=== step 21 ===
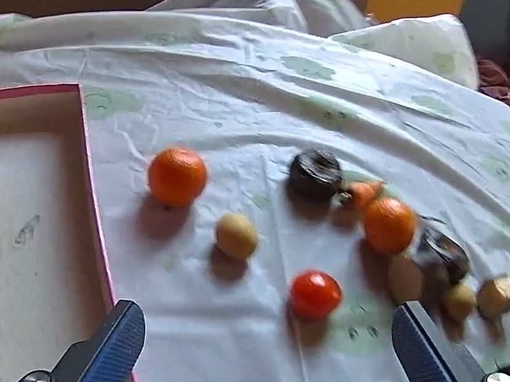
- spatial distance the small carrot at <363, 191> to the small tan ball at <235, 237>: 0.11 m
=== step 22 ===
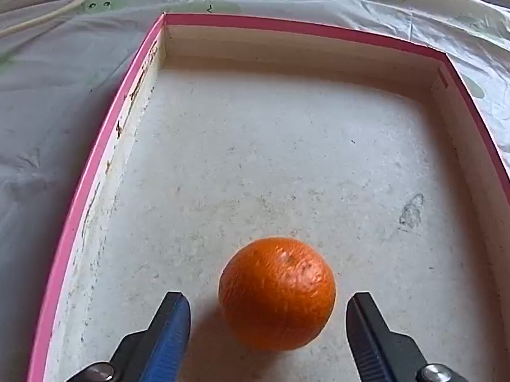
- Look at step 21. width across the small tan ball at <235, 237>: 0.03 m
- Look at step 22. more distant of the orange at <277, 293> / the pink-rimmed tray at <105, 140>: the pink-rimmed tray
